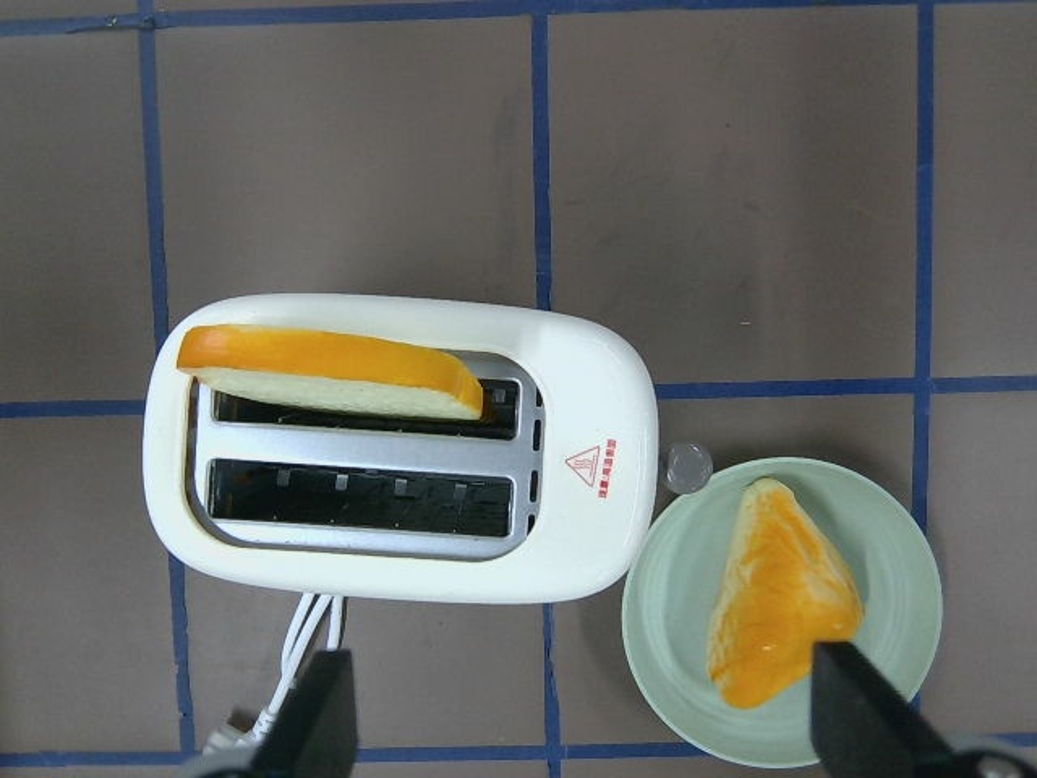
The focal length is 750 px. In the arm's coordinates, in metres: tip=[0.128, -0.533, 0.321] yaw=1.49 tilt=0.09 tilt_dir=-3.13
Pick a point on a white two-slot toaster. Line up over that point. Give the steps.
White two-slot toaster: pixel (600, 391)
Going straight down, the gripper lands at: (554, 516)
Offset right in the image ≈ 0.021 m
Offset up in the image ≈ 0.053 m
Image right, in the arm's axes = (cos(yaw), sin(yaw)) = (cos(1.49), sin(1.49)) = (0.081, 0.997)
Image up, in the arm's axes = (-sin(yaw), cos(yaw)) = (-0.997, 0.081)
Move = offset right × image right + offset up × image up = 0.021 × (0.081, 0.997) + 0.053 × (-0.997, 0.081) = (-0.051, 0.025) m
New position = tip + move = (0.128, -0.533) + (-0.051, 0.025) = (0.077, -0.508) m
Distance to move = √((-0.051)² + 0.025²) = 0.057 m
Lined up to begin with (within 0.02 m)? 0.057 ≥ 0.02, so no
